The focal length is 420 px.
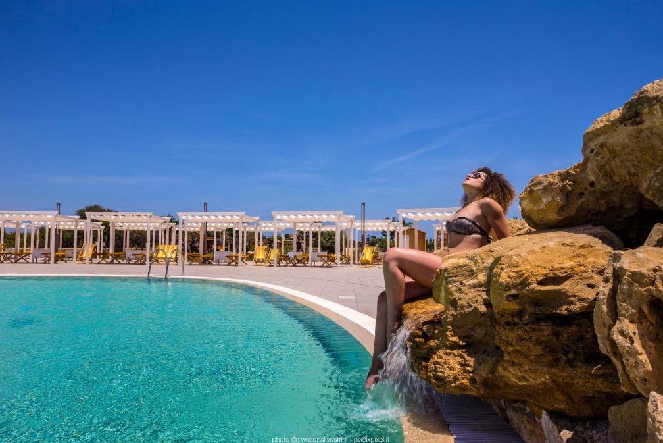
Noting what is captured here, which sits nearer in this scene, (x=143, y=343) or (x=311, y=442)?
(x=311, y=442)

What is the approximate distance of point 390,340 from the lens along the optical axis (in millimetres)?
2565

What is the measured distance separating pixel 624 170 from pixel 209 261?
22.4m

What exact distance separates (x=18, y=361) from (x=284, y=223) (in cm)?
1896

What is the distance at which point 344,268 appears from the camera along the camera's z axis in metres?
18.9

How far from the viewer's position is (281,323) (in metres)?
5.43

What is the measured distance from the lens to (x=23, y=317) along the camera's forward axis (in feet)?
19.4

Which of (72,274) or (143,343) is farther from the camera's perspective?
(72,274)

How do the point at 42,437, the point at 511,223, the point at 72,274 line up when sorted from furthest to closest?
the point at 72,274
the point at 511,223
the point at 42,437

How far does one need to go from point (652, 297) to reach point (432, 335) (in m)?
1.06

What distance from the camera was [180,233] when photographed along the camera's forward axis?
64.7ft

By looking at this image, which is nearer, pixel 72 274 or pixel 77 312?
pixel 77 312

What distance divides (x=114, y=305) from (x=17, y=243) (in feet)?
70.2

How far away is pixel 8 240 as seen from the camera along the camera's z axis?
35612 mm

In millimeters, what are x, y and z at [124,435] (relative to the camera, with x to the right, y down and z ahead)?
(-1102, 1139, 2244)

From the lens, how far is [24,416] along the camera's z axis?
249 cm

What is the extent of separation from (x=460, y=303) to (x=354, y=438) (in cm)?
89

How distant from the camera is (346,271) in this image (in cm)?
1588

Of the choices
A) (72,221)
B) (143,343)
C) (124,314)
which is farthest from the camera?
(72,221)

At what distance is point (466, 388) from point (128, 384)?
246 cm

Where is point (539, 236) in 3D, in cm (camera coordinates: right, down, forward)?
(92, 7, 186)

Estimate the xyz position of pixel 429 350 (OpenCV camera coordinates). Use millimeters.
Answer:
(471, 618, 2020)

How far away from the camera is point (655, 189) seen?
160 cm
